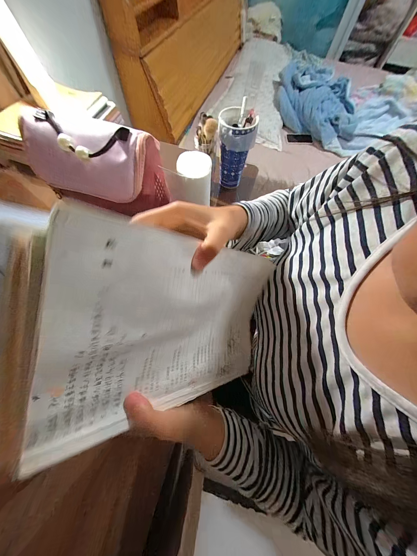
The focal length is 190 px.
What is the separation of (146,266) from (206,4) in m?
1.488

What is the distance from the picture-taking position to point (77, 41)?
917mm

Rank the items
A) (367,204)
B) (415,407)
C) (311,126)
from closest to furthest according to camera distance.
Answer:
(415,407), (367,204), (311,126)

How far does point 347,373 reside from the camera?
0.169 meters

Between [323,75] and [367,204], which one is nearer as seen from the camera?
[367,204]

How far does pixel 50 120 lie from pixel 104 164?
116mm

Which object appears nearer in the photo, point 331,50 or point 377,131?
point 377,131

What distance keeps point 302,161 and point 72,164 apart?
125.9 cm

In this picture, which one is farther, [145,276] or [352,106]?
[352,106]

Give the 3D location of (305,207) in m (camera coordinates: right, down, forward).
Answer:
(0.157, -0.113, 0.312)

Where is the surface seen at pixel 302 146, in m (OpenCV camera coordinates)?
(0.565, -0.796, 1.173)

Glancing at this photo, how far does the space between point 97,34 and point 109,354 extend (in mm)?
1365

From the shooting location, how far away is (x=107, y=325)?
0.143 m

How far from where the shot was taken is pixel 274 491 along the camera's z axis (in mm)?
246

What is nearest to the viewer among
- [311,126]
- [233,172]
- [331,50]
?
[233,172]

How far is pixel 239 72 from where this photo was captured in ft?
4.602

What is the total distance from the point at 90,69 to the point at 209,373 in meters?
1.579

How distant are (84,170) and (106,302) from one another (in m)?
0.353

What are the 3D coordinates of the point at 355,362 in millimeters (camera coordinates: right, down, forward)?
(124, 71, 164)

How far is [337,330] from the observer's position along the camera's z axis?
0.604 feet

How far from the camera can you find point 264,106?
113.2 cm

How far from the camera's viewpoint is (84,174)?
36.5 cm

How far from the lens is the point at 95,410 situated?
0.162 meters
